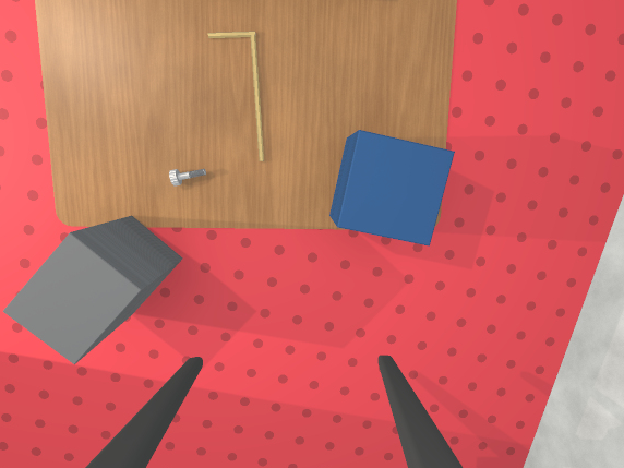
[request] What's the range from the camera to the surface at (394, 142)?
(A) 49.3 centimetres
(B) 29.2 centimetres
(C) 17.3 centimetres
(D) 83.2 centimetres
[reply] C
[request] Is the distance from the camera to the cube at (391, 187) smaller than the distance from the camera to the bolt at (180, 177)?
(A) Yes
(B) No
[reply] A
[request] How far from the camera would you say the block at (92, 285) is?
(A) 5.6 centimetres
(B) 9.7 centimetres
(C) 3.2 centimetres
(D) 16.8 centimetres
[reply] D
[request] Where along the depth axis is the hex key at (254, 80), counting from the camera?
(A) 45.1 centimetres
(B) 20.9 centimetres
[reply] B
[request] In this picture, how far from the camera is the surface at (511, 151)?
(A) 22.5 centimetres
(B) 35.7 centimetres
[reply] A
